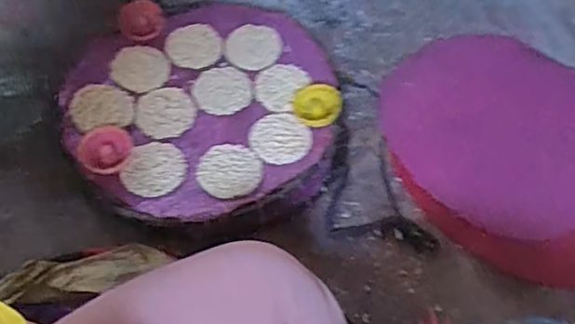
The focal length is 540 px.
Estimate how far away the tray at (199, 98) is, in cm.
73.1
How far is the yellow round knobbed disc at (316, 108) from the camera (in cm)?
70.6
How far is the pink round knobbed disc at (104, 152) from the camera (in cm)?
65.8
